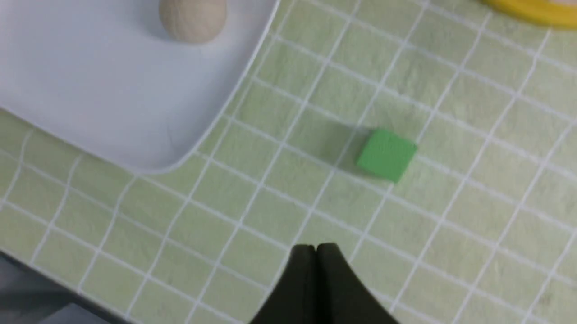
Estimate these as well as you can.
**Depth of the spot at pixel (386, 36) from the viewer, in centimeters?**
34.2 centimeters

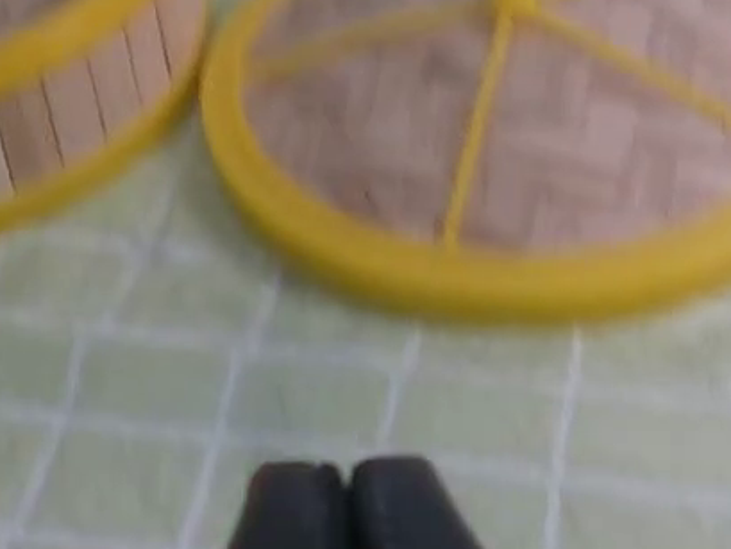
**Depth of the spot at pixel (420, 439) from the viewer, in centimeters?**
47.4 centimeters

